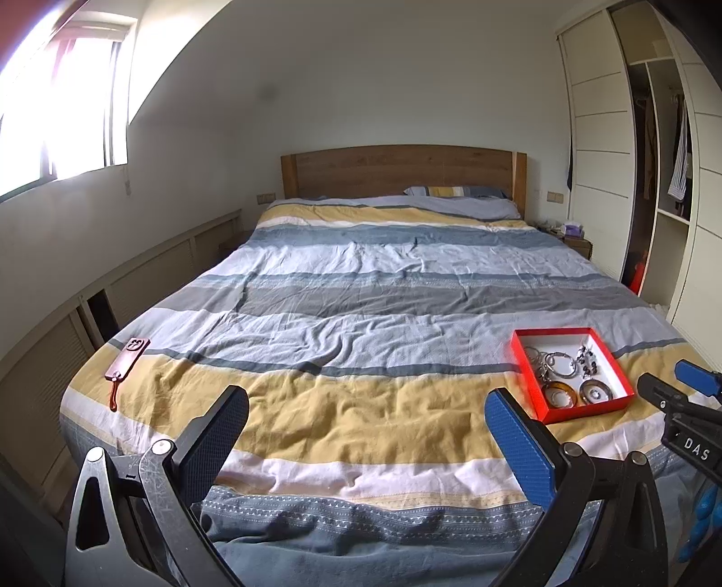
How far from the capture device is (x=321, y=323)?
0.61 metres

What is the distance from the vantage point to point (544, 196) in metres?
1.80

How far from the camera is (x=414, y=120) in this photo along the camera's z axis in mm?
1669

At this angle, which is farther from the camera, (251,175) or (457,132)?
(251,175)

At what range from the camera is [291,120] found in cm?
172.2

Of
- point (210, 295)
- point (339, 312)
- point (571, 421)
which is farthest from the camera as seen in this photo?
point (210, 295)

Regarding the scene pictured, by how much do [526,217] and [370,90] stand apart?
61.52 inches

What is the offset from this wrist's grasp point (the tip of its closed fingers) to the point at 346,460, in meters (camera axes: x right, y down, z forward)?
(-0.025, 0.158, 0.184)

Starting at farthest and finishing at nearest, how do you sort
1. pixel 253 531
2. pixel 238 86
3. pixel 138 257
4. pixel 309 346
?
pixel 238 86 > pixel 138 257 > pixel 309 346 > pixel 253 531

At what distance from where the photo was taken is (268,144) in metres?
1.82

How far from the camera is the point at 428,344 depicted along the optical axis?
1.728 feet

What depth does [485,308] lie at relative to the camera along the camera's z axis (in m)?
0.64

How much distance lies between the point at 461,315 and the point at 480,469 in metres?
0.39

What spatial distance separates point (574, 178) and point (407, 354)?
2300mm

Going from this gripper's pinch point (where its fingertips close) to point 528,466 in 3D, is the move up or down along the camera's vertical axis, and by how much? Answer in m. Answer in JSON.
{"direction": "down", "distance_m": 0.017}

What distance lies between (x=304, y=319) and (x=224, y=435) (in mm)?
554

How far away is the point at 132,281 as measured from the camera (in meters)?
1.06

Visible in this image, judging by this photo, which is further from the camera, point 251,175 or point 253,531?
point 251,175

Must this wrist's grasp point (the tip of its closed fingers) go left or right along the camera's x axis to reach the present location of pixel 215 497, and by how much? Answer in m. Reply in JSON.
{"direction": "left", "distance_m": 0.184}

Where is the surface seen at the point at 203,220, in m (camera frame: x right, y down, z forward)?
(-1.153, -0.614, 1.647)

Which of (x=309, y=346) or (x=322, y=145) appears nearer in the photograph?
(x=309, y=346)

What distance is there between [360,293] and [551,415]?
53.8cm

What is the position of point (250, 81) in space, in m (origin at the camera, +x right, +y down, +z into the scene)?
(-0.943, -1.832, 1.544)

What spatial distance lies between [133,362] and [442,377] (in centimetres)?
68.6

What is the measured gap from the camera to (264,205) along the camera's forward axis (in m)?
2.09

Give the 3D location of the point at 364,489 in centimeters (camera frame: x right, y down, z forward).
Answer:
(-0.3, 21.3, 27.8)

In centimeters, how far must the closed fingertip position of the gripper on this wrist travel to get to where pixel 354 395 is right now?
30.4
